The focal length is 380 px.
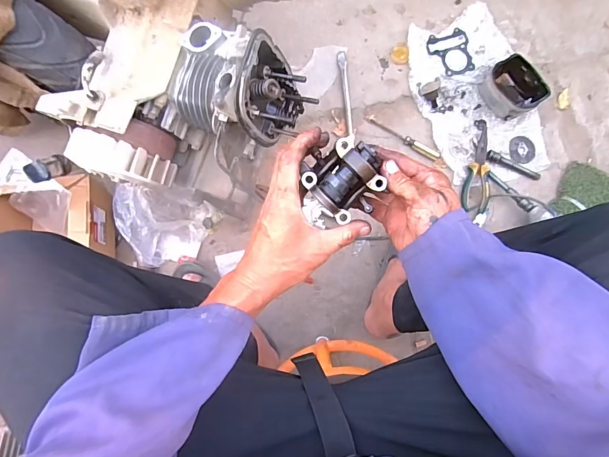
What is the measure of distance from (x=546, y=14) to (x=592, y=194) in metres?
0.407

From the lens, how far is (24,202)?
0.659m

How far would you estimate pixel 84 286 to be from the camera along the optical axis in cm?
35.8

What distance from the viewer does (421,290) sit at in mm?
376

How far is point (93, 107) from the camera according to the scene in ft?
1.429

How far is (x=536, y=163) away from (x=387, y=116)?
0.335m

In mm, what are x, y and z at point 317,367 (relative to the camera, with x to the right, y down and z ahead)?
(16, 165, 450)

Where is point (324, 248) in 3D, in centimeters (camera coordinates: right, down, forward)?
(2.1, 1.9, 36.6)

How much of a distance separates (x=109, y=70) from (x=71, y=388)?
0.369 m

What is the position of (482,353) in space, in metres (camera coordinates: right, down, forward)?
(0.172, 0.120, 0.353)

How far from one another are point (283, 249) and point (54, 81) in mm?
407

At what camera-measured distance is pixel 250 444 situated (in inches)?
15.77

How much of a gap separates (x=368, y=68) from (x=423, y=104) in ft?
0.453

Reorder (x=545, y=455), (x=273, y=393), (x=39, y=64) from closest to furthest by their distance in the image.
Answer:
1. (x=545, y=455)
2. (x=273, y=393)
3. (x=39, y=64)

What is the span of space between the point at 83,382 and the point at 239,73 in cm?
32.6

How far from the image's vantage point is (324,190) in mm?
378

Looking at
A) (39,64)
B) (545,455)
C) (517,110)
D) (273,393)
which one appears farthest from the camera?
(517,110)

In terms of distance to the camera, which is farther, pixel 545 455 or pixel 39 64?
pixel 39 64

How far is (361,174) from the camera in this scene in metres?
0.365

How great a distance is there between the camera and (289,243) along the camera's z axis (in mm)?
358

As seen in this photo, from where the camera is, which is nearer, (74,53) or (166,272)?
(74,53)

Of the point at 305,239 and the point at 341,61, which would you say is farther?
the point at 341,61

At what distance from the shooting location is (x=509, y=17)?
2.638 feet
